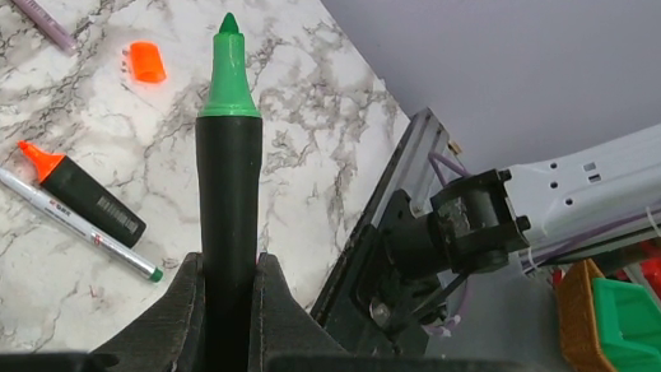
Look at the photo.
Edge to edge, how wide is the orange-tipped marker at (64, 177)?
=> Approx. 2.5 cm
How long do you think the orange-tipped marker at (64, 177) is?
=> Approx. 9.9 cm
